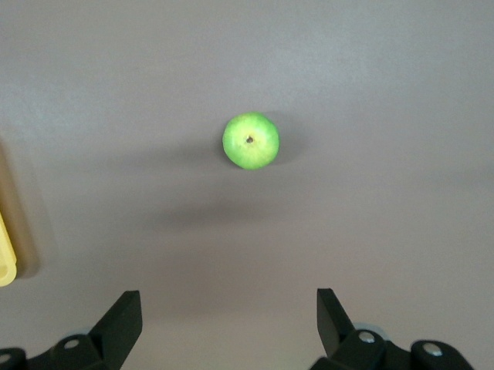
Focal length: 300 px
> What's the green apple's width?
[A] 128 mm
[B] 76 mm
B
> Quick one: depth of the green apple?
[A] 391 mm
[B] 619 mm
A
